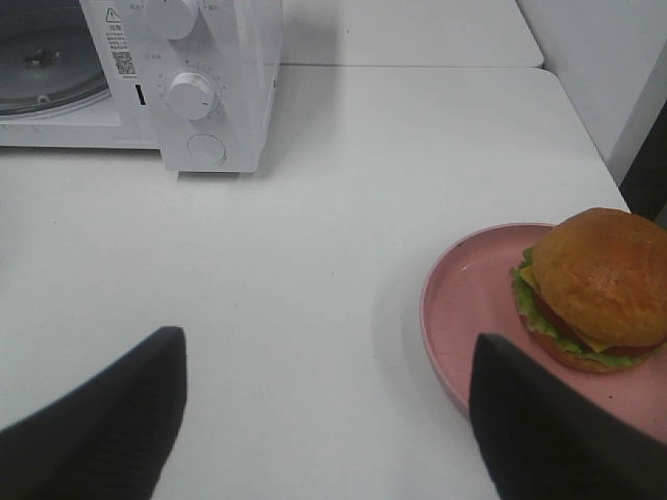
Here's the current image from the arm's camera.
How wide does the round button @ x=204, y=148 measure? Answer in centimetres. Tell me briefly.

Around 3.5 cm across.

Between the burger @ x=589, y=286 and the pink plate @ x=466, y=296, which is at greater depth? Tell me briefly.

Farther: the pink plate

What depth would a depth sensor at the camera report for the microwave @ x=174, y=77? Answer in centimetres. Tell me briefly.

Roughly 42.8 cm from the viewpoint.

